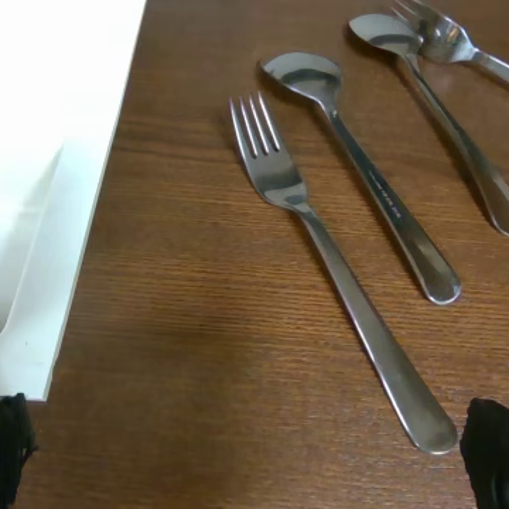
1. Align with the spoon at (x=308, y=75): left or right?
My answer: right.
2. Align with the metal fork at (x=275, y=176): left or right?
My answer: right.
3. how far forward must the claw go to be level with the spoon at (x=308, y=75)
The spoon at (x=308, y=75) is 23.8 centimetres ahead.
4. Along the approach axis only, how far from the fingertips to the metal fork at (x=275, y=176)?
17.1 centimetres in the pointing direction.
